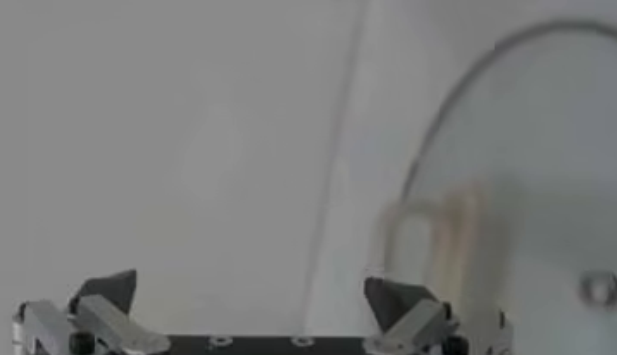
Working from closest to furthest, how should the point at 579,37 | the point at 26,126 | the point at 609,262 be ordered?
the point at 609,262 → the point at 579,37 → the point at 26,126

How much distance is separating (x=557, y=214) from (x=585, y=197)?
0.02 m

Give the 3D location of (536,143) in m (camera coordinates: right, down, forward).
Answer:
(0.115, -0.018, 0.309)

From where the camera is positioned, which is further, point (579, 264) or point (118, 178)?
point (118, 178)

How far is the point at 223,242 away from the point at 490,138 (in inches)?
15.20

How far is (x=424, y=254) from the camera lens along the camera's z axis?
39.6cm

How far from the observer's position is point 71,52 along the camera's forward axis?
597mm

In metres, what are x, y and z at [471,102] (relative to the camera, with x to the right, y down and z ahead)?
(0.101, -0.048, 0.378)

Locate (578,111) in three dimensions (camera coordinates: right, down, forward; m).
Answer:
(0.124, -0.031, 0.284)

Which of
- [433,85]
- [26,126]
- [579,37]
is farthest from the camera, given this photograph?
[26,126]

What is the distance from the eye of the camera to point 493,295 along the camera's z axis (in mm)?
311

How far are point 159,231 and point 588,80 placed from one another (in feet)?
1.58

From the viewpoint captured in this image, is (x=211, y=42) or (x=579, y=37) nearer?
(x=579, y=37)

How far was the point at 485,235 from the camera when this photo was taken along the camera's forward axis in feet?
1.00

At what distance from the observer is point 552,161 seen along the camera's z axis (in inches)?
11.63

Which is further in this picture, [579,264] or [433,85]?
[433,85]

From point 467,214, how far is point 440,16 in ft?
0.71

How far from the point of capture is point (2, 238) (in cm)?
60.2

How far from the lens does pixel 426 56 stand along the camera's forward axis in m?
0.47

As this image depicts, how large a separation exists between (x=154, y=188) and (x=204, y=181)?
0.06m

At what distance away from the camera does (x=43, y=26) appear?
1.921 feet

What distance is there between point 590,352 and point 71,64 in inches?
21.61

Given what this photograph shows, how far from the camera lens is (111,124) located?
2.028 ft
